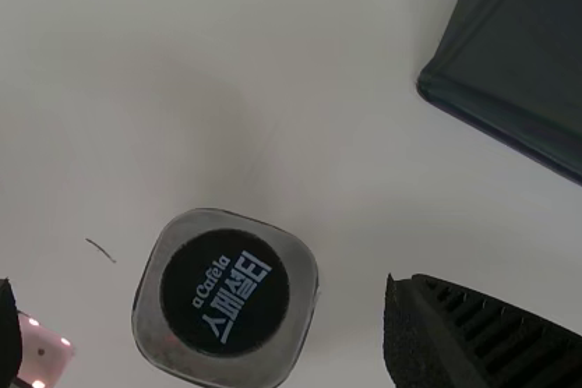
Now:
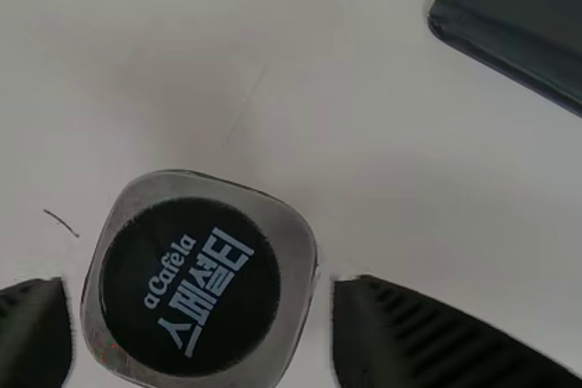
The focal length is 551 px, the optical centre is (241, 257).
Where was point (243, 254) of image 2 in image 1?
[263, 270]
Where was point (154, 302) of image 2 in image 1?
[199, 303]
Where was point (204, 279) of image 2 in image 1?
[235, 287]
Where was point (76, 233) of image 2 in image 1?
[113, 259]
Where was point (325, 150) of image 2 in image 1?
[328, 193]
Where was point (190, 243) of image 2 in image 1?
[226, 261]
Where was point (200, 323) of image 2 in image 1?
[232, 318]
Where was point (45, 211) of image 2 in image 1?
[88, 240]
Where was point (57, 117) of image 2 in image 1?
[101, 162]
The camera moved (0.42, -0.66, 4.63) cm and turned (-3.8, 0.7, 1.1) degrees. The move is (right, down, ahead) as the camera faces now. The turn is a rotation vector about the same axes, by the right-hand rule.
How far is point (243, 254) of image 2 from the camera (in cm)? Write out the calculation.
In image 1: (263, 270)
Lens distortion: small
Without the rotation = (263, 270) rotated by (3.8, -0.7, -1.1) degrees = (256, 233)
Parallax in y = 233 - 254 = -21 px
Pixels from centre = 233 - 257 = -24 px
Depth = (focal length * move down - pixels from centre * move ahead) / parallax = (551 * (-0.66) - (-24) * 4.63) / (-21) = (-363.66 - (-111.12)) / (-21) = -252.54 / (-21) = 12.0 cm
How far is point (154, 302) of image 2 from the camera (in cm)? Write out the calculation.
In image 1: (199, 303)
Lens distortion: small
Without the rotation = (199, 303) rotated by (3.8, -0.7, -1.1) degrees = (193, 267)
Parallax in x = 193 - 154 = 39 px
Pixels from centre = 193 - 241 = -48 px
Depth = (focal length * move right - pixels from centre * move ahead) / parallax = (551 * 0.42 - (-48) * 4.63) / 39 = (231.42 - (-222.24)) / 39 = 453.66 / 39 = 11.6 cm
